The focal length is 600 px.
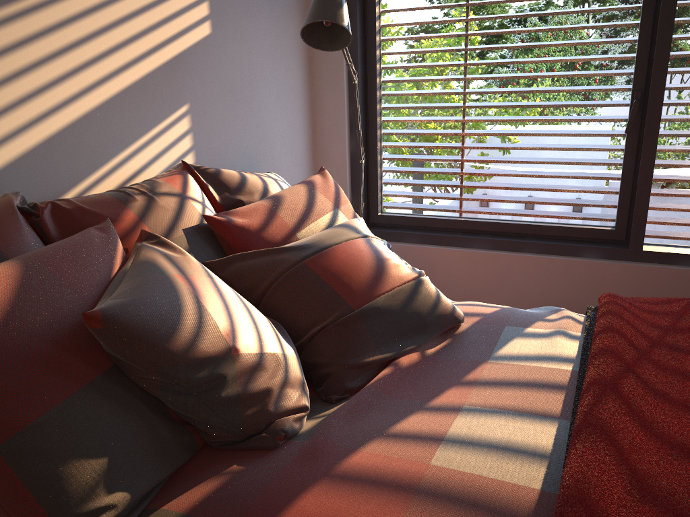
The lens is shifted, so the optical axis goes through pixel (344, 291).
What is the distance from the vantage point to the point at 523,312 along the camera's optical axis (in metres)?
2.07

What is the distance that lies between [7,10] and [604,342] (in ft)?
6.05

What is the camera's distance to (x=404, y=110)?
328 centimetres

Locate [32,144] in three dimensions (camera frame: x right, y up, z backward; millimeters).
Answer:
(-925, 435, -1764)

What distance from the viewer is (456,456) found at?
1212mm

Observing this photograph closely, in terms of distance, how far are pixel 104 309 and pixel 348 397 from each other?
688 millimetres

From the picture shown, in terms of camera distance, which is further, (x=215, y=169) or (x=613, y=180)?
(x=613, y=180)

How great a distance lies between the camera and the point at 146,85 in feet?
7.06

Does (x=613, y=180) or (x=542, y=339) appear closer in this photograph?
(x=542, y=339)

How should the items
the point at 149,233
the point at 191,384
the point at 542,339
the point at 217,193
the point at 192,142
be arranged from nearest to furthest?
the point at 191,384 < the point at 149,233 < the point at 542,339 < the point at 217,193 < the point at 192,142

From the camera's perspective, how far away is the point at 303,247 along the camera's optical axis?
1830 millimetres

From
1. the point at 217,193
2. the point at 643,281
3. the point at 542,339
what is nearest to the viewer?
the point at 542,339

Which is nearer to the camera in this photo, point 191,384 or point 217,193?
point 191,384

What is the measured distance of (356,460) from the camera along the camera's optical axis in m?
1.22

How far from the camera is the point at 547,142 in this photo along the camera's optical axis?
303 cm

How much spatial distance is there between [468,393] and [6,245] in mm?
1179

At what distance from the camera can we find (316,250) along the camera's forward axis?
1807 millimetres

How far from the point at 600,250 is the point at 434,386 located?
70.8 inches

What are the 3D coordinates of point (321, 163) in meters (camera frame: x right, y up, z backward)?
(-0.14, 0.73, -3.40)

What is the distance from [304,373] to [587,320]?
3.00 ft

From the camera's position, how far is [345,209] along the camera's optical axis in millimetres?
2278

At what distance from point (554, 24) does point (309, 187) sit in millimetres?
1553

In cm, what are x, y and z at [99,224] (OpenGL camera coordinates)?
(-66, 18, -161)
